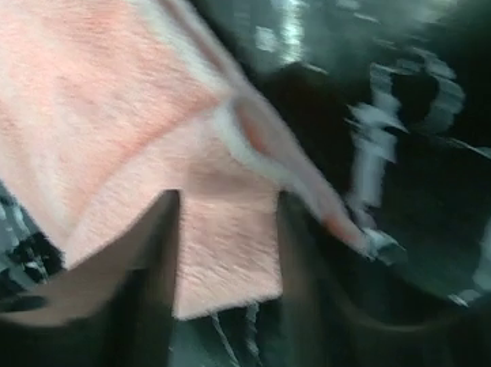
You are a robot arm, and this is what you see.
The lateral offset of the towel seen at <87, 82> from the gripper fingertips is 5 centimetres to the left.
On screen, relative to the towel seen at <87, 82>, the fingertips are lower.
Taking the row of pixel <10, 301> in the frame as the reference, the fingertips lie above it.
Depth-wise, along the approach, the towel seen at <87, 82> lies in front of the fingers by 5 centimetres.
